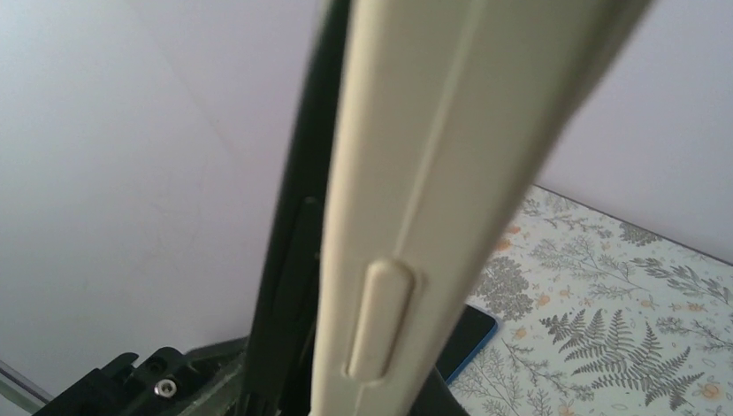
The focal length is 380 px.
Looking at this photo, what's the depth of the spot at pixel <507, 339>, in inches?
Looks like 18.8 inches.

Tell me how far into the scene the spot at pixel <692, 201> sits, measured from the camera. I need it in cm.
It's roughly 42.8 centimetres from the lens.

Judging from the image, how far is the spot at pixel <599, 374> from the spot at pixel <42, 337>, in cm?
They're about 89.4 centimetres apart.

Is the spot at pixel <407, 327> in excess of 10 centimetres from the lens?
no

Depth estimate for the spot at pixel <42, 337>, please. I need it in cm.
The spot at pixel <42, 337> sits about 68.9 centimetres away.

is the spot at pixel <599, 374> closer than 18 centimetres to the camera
no

